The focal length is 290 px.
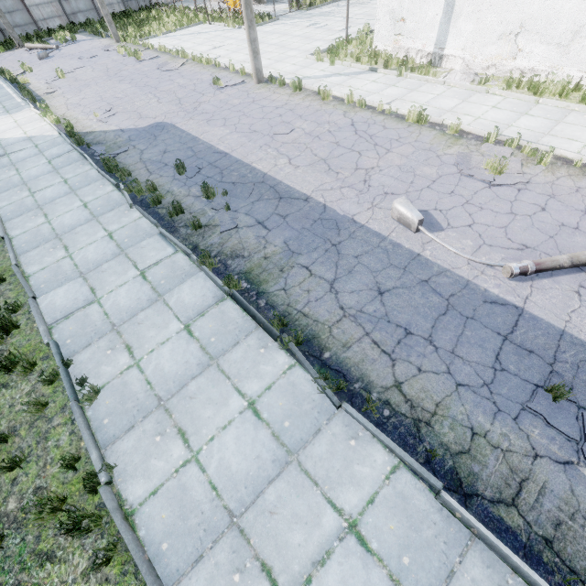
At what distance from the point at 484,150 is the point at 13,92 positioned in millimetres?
23840

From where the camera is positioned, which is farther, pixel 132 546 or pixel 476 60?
pixel 476 60

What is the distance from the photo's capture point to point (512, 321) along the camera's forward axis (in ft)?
16.2

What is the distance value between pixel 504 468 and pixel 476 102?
38.3ft

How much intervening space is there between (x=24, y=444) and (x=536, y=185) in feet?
37.6

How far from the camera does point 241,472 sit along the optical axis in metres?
3.96

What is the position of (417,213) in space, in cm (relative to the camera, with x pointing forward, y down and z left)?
(632, -171, -270)

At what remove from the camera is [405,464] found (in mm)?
3836

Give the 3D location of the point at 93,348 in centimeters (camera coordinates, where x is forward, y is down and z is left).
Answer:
(541, 102, 368)

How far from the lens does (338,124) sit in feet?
33.5

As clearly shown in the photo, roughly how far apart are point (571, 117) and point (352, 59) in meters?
10.1

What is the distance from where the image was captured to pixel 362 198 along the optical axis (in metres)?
7.46

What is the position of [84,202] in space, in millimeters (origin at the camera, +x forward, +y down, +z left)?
(8570, -2638, 6093)

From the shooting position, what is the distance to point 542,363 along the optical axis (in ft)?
14.7

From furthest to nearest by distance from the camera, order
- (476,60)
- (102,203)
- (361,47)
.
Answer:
1. (361,47)
2. (476,60)
3. (102,203)

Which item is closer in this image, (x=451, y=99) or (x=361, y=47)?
(x=451, y=99)

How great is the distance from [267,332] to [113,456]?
113 inches

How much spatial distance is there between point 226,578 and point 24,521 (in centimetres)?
283

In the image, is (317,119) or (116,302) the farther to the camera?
(317,119)

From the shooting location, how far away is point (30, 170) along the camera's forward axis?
33.5ft

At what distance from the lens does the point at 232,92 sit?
43.4 ft

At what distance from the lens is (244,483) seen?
387 cm

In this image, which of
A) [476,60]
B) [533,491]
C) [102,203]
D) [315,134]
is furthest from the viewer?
[476,60]
